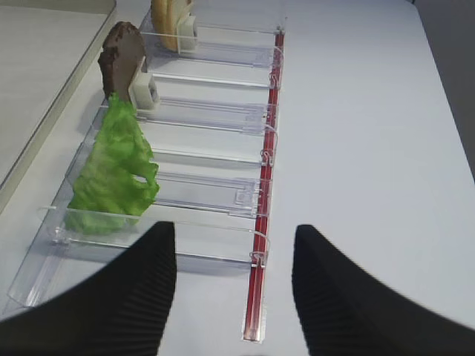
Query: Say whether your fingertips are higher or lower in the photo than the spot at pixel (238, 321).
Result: Higher.
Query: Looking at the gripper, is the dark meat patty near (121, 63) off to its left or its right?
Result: Left.
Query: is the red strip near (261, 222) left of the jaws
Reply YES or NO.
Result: NO.
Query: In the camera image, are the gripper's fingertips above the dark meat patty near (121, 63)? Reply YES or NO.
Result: NO.
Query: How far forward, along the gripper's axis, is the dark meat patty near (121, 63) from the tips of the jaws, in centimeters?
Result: ~24.0 centimeters.
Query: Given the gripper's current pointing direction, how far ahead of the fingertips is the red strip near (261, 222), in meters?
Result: ~0.175 meters.
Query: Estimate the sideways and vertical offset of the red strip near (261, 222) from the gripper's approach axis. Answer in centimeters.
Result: 2.1 centimeters to the right and 9.5 centimeters down.
